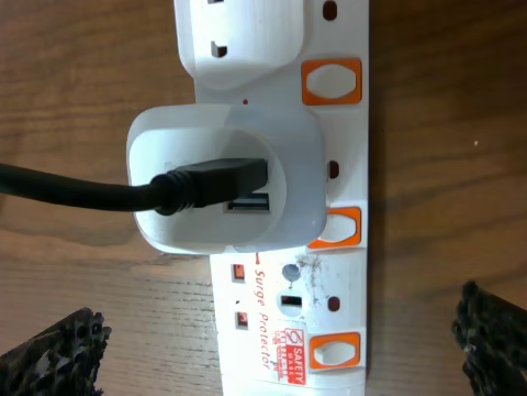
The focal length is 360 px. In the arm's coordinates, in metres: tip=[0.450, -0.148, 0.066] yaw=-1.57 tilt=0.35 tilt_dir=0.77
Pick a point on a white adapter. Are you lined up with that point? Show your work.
White adapter: pixel (295, 182)
Going straight down, the gripper lands at: (294, 263)
Error right in the image: about 0.006 m
Error up in the image: about 0.037 m
Image right, in the arm's axes = (cos(yaw), sin(yaw)) = (cos(-1.57), sin(-1.57)) = (0.001, -1.000)
Image up, in the arm's axes = (-sin(yaw), cos(yaw)) = (1.000, 0.001)
Move = error right * image right + error up * image up = 0.006 * (0.001, -1.000) + 0.037 * (1.000, 0.001) = (0.037, -0.006) m
New position = tip + move = (0.450, -0.148) + (0.037, -0.006) = (0.487, -0.154) m
Length of the move = sqrt(0.037^2 + (-0.006)^2) = 0.037 m
Lined up (within 0.02 m)? 0.037 >= 0.02, so no
